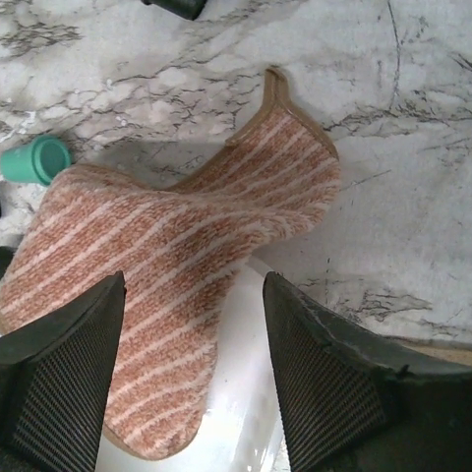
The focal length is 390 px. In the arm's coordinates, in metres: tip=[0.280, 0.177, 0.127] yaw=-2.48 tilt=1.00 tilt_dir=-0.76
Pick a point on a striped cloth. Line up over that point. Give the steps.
Striped cloth: at (178, 236)
Going straight down, the gripper lands at: (208, 283)
Offset right in the image: about -0.015 m
Offset up in the image: about 0.023 m
Image right, in the arm's axes = (cos(yaw), sin(yaw)) = (cos(-2.48), sin(-2.48)) = (-0.789, -0.614)
Image up, in the arm's axes = (-sin(yaw), cos(yaw)) = (0.614, -0.789)
Move = offset right * image right + offset up * image up = -0.015 * (-0.789, -0.614) + 0.023 * (0.614, -0.789) = (0.026, -0.009) m
Target = tip + move = (0.280, 0.177) + (0.026, -0.009) = (0.306, 0.168) m
Length of the move = sqrt(0.026^2 + (-0.009)^2) = 0.028 m
Lined up to begin with (within 0.02 m)? 0.028 >= 0.02, so no
